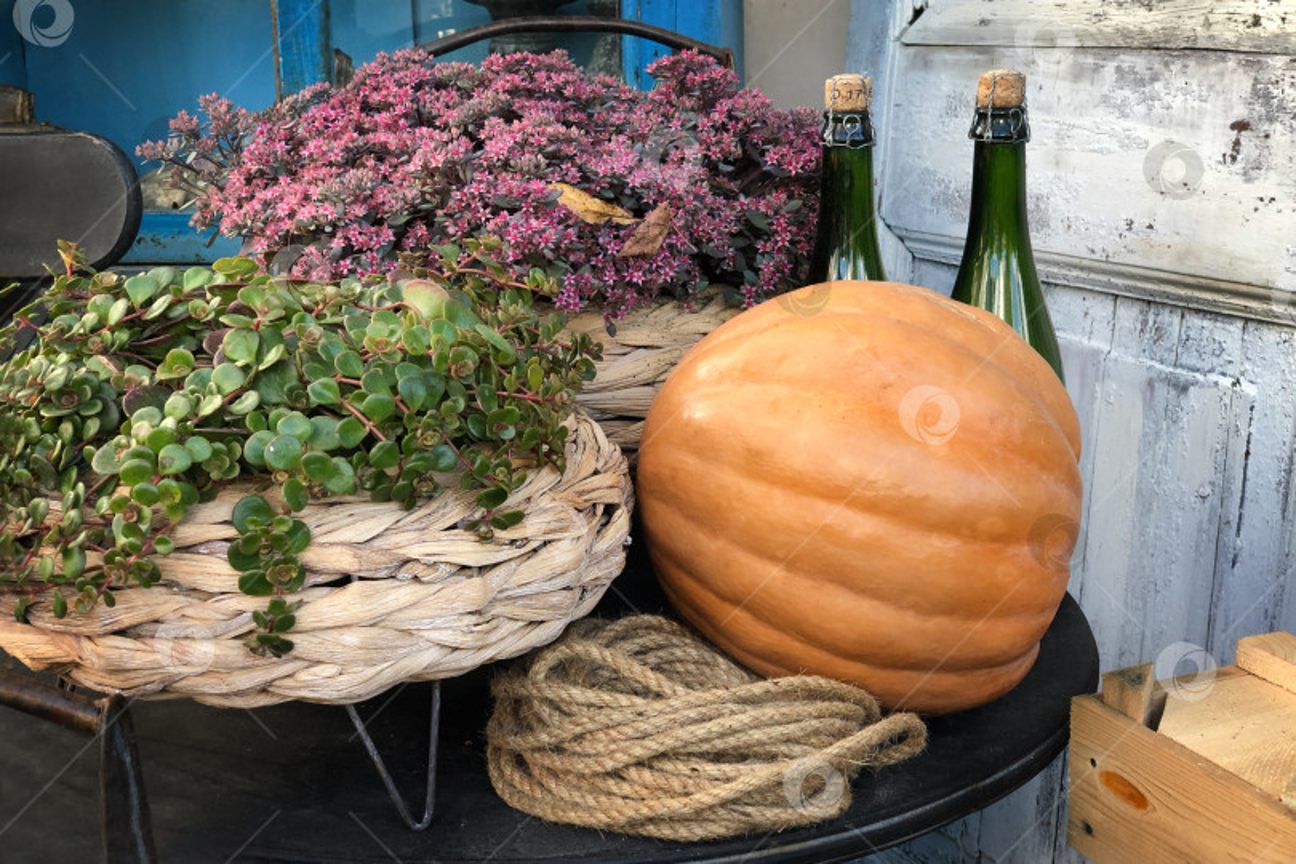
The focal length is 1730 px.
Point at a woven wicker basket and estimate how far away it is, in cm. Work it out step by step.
Location: (640, 360)
Edge pixels: (594, 418), (712, 292)
Size in pixels = sqrt((712 - 594)^2 + (418 - 292)^2) = 173 px
Physical size ≈ 13.3 cm
Depth = focal length * physical size / size in pixels = 1730 * 13.3 / 173 = 133.0 cm
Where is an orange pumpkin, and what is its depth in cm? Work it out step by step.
Location: (868, 493)
Edge pixels: (656, 400), (1066, 583)
Size in pixels = sqrt((1066 - 656)^2 + (583 - 400)^2) = 449 px
Physical size ≈ 29.2 cm
Depth = focal length * physical size / size in pixels = 1730 * 29.2 / 449 = 112.5 cm
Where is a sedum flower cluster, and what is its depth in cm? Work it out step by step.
Location: (514, 176)
Edge pixels: (140, 152), (816, 186)
Size in pixels = sqrt((816 - 140)^2 + (186 - 152)^2) = 677 px
Physical size ≈ 52.8 cm
Depth = focal length * physical size / size in pixels = 1730 * 52.8 / 677 = 134.9 cm
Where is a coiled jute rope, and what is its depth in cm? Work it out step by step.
Location: (679, 738)
Edge pixels: (490, 722), (919, 751)
Size in pixels = sqrt((919 - 490)^2 + (751 - 722)^2) = 430 px
Physical size ≈ 26.6 cm
Depth = focal length * physical size / size in pixels = 1730 * 26.6 / 430 = 107.0 cm
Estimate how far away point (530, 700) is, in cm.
110.1
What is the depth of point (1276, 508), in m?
1.326
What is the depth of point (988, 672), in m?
1.152
